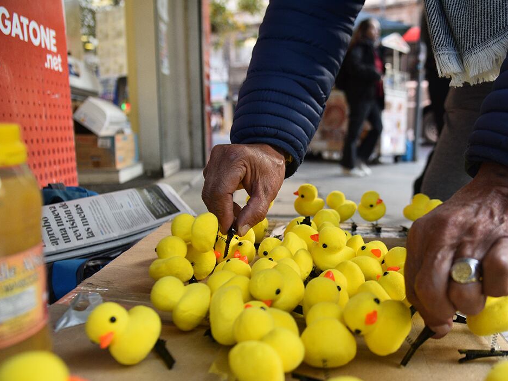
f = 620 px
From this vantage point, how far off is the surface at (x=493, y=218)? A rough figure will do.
That's 15 inches.

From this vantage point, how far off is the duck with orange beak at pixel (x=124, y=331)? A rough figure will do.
That's 15 inches.

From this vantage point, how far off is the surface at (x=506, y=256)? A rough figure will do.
That's 13 inches.

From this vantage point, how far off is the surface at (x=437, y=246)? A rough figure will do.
That's 14 inches.

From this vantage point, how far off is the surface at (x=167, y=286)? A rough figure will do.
That's 17 inches.

